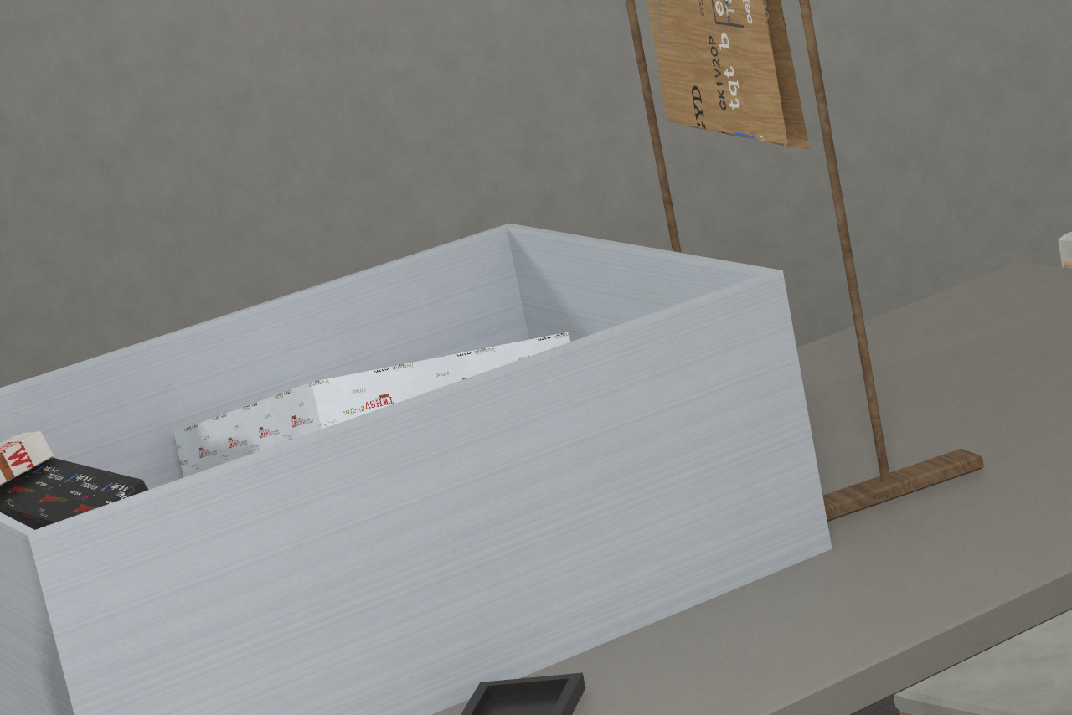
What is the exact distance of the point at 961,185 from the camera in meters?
5.279

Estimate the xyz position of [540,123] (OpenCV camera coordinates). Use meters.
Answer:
(0.009, -0.450, 5.288)

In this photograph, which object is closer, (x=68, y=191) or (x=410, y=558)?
(x=410, y=558)

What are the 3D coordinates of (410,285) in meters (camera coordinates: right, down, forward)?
(-0.105, -0.061, 2.309)

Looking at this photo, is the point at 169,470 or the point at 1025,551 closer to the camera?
the point at 1025,551

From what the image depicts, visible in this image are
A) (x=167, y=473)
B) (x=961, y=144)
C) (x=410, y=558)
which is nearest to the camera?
(x=410, y=558)

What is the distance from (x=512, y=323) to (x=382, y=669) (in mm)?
541

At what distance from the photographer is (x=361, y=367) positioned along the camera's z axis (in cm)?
229.5

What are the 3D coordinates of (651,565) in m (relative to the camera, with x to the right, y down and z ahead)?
(0.084, 0.151, 1.993)

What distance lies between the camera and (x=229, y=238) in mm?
5382

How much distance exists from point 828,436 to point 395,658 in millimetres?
582

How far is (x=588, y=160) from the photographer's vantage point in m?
5.303

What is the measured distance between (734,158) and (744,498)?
10.838ft

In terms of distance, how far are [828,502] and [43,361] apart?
3.543m

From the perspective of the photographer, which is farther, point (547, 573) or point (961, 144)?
point (961, 144)

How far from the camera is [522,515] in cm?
193.1

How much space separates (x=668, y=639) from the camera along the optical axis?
1.963 meters

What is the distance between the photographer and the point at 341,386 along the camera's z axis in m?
1.947

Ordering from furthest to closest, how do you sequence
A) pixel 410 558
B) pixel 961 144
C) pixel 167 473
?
pixel 961 144 > pixel 167 473 > pixel 410 558

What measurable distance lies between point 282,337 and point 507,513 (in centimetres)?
40.0

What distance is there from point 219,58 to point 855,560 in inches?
135.00

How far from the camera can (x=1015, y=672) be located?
293.8 centimetres

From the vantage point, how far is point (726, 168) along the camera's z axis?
5.293 metres
